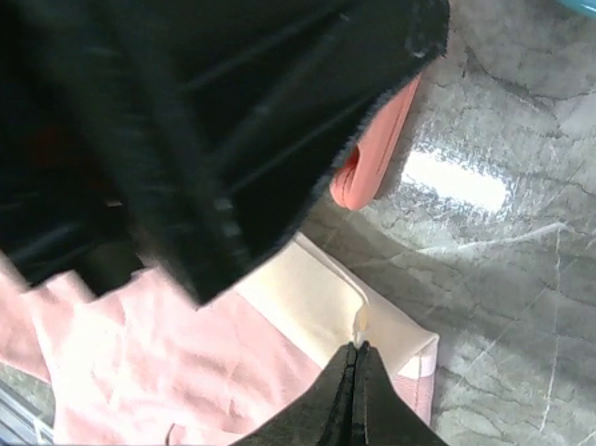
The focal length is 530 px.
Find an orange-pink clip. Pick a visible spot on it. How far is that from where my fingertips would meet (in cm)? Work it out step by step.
Where the fingertips would meet: at (357, 357), depth ≈ 14.9 cm
Orange-pink clip: at (356, 183), depth ≈ 15.2 cm
Forward = object depth - fingertip depth = 15.2 - 14.9 = 0.3 cm
Right of the fingertips ≈ 0.0 cm
Down from the fingertips ≈ -5.0 cm
Distance = sqrt(forward^2 + right^2 + down^2) = sqrt(0.3^2 + 0.0^2 + (-5.0)^2) = 5.0 cm
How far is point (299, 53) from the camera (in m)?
0.085
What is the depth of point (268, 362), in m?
0.219
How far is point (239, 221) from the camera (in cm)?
8.7
